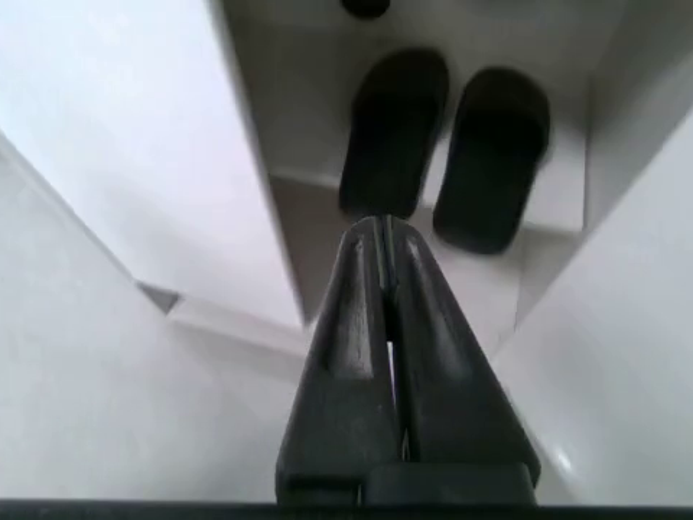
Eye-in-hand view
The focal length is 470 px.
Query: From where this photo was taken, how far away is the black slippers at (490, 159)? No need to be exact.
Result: 39 centimetres.
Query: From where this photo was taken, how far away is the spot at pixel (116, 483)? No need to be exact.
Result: 69 centimetres.
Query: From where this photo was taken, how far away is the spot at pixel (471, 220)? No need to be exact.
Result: 39 centimetres.
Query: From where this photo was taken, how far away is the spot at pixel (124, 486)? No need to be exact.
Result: 69 centimetres.
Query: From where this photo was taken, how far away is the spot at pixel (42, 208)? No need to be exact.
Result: 91 centimetres.
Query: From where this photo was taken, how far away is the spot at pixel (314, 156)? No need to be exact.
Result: 47 centimetres.
